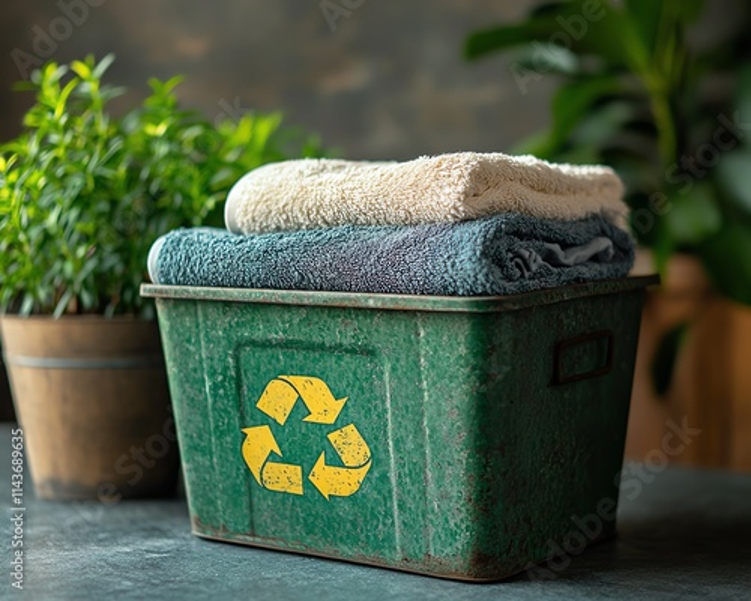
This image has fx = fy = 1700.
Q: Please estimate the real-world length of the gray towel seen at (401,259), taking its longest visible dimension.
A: Estimated 0.40 m.
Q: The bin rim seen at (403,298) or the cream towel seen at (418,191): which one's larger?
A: The bin rim wins.
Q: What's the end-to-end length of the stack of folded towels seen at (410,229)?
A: I'd put the stack of folded towels seen at (410,229) at 0.40 m.
